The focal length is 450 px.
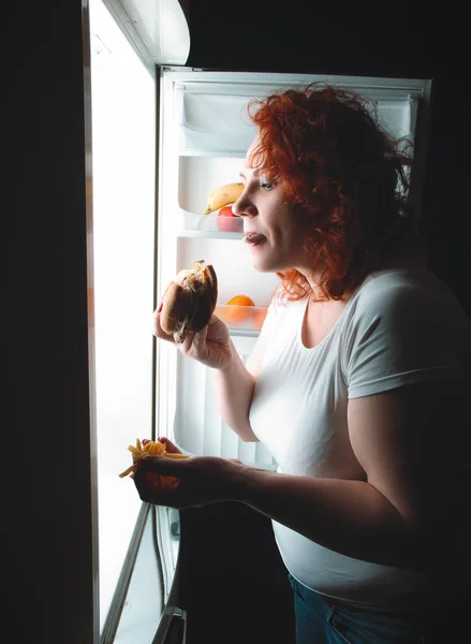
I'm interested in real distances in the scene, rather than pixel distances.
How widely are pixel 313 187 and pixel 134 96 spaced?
667 millimetres

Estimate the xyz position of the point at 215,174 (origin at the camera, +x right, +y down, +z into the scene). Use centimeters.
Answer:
(-6, -47, 142)

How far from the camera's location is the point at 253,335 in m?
1.34

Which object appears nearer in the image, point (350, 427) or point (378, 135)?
point (350, 427)

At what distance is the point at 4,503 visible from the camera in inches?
16.7

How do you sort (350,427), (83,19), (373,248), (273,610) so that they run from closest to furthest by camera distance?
(83,19), (350,427), (373,248), (273,610)

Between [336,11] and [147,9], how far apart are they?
0.79 m

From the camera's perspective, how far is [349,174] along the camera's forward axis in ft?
2.56

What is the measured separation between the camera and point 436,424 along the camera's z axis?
0.58m

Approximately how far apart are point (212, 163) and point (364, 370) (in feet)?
3.29

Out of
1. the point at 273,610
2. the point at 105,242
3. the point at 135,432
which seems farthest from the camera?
the point at 273,610

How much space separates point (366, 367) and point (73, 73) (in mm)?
518

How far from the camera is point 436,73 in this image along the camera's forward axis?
1.39m

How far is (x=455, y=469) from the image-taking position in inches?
23.5

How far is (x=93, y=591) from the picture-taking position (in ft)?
2.18

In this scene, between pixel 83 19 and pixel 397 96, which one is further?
pixel 397 96

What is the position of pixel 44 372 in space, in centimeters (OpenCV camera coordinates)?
(-21, 6, 49)

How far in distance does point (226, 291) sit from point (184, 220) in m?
0.33

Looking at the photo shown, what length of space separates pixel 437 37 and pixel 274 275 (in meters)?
0.87

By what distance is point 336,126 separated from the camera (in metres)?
0.79

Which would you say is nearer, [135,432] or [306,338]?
[306,338]

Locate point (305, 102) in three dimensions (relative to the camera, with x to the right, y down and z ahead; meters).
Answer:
(0.13, -0.40, 0.81)

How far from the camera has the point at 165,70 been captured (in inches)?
48.1
